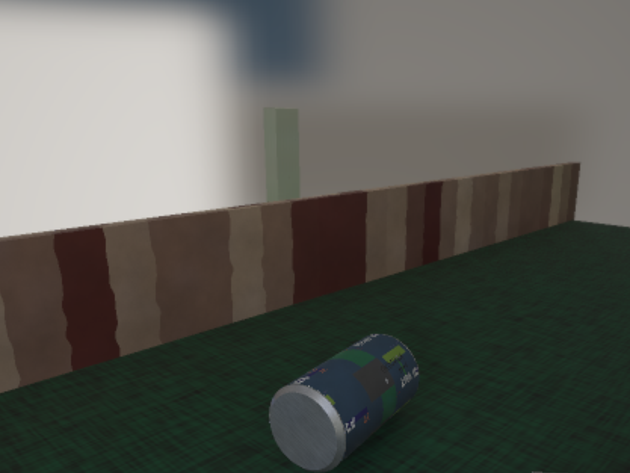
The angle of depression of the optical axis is 12 deg.
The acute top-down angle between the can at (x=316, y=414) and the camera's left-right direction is 54 deg.
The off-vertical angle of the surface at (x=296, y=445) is 0 deg.
